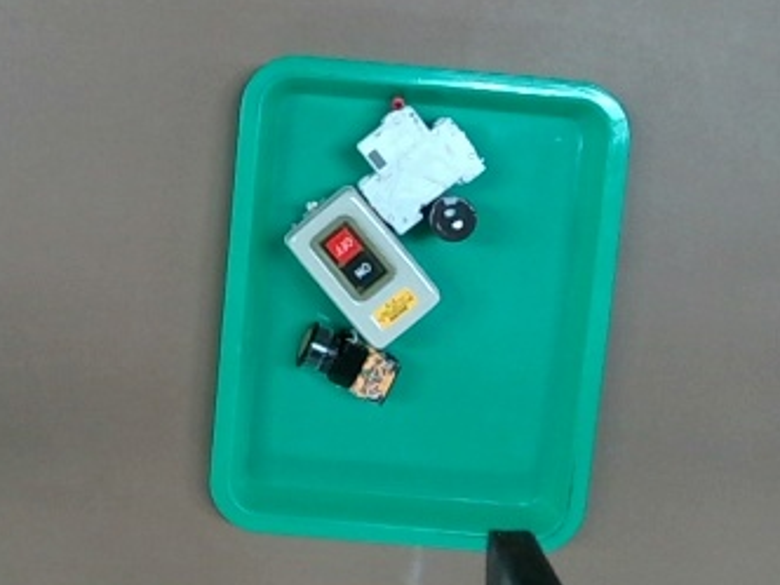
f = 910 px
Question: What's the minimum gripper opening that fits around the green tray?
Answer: It measures about 10.3 in.

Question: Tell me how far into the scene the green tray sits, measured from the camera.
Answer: 25.8 in.

